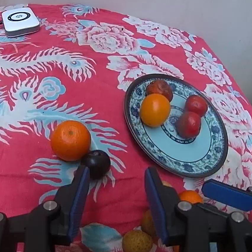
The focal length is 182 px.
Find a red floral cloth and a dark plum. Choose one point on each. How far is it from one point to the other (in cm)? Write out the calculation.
Red floral cloth: pixel (11, 177), depth: about 13.2 cm
Dark plum: pixel (97, 164), depth: about 14.0 cm
Difference across the image: about 7.6 cm
Depth difference = 14.0 - 13.2 = 0.8 cm
Total distance = sqrt(difference across the image^2 + depth difference^2) = sqrt(7.6^2 + 0.8^2) = 7.6 cm
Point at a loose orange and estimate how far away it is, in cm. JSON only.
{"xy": [70, 140], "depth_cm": 13.9}
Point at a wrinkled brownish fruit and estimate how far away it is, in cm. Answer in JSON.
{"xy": [160, 90], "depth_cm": 19.9}
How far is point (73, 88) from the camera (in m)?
0.205
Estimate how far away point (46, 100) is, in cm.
18.6
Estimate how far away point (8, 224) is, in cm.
6.4
